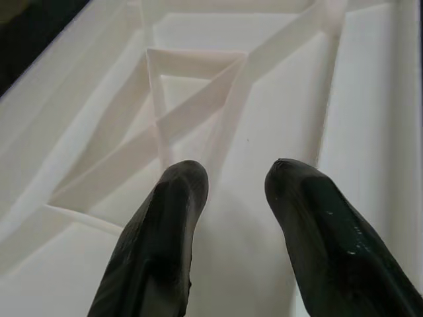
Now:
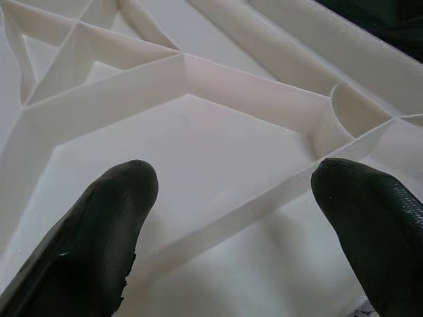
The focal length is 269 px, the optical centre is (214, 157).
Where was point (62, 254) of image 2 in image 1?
on the gripper
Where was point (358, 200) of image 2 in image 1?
on the gripper
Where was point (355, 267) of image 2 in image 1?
on the gripper
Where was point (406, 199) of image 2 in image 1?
on the gripper
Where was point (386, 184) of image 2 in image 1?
on the gripper
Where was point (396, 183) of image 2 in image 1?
on the gripper
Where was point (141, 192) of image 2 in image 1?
on the gripper
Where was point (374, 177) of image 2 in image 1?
on the gripper
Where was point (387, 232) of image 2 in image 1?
on the gripper
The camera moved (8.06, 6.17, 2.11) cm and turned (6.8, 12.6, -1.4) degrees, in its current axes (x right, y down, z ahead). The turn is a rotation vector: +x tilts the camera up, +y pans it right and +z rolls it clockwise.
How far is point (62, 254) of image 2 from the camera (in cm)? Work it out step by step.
Same point in image 1: it moves with the camera, so can't triangulate
Estimated depth ≈ 5.7 cm
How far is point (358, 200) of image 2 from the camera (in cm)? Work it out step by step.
Same point in image 1: it moves with the camera, so can't triangulate
Estimated depth ≈ 7.5 cm
